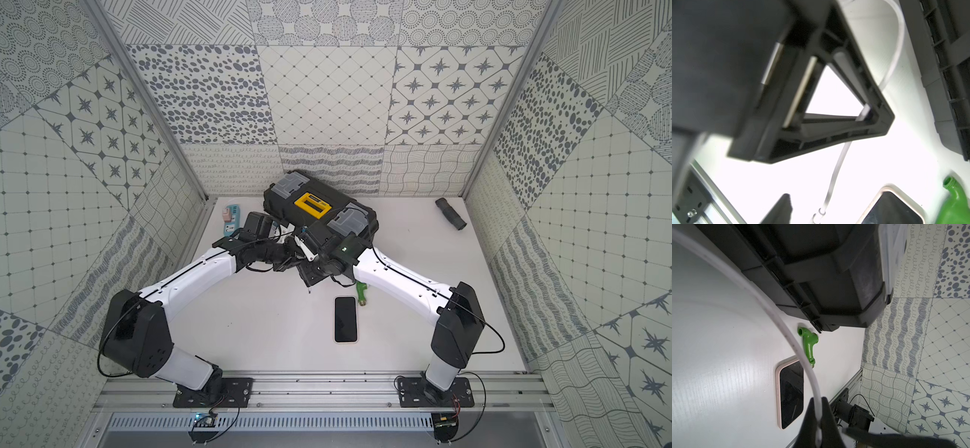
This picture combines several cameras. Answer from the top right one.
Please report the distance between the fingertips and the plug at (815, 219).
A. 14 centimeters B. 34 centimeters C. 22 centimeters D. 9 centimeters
C
